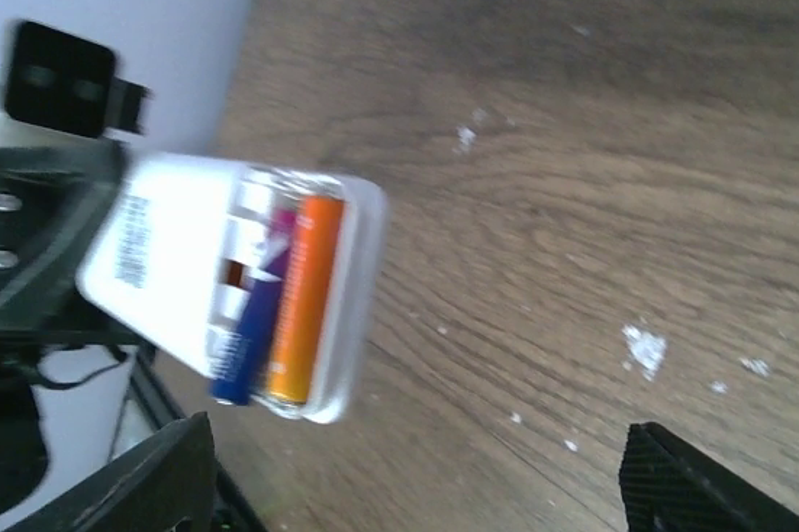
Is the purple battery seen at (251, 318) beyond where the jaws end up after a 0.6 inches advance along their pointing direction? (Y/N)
Y
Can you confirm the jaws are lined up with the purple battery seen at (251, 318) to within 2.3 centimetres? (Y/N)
N
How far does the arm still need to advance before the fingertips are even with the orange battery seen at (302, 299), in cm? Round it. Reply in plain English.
The fingertips would draw level with the orange battery seen at (302, 299) after a forward move of 3 centimetres.
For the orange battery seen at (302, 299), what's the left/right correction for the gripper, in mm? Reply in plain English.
The left/right gap between the gripper fingers and the orange battery seen at (302, 299) measures 26 millimetres left.
